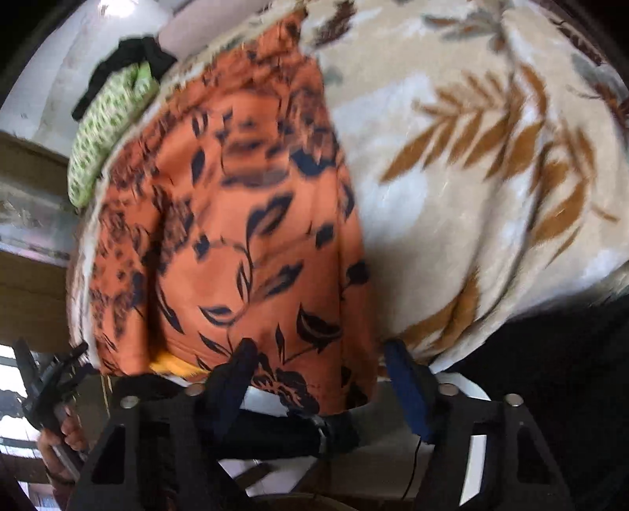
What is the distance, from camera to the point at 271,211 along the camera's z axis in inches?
5.14

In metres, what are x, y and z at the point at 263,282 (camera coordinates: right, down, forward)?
(-0.030, 0.003, 0.131)

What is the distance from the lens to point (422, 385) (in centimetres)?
7.5

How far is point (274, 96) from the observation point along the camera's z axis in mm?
152

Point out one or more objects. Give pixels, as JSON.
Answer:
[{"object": "black cable", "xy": [413, 463]}, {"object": "green-and-white patterned cloth", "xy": [105, 117]}]

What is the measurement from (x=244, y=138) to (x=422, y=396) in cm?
18.2

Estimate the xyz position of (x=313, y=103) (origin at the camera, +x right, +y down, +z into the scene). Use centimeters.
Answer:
(-0.3, -12.1, 13.8)

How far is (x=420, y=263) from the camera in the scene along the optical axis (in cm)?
10.0

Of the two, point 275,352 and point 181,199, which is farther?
point 181,199

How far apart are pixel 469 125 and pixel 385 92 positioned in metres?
0.066

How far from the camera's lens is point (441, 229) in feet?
0.322

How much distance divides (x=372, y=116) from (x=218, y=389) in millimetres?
167

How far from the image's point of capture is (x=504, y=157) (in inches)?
3.35

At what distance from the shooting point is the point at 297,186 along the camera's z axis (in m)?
0.127

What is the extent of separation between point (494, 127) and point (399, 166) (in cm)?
6.6

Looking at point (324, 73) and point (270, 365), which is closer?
point (270, 365)

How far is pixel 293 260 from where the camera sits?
124 millimetres
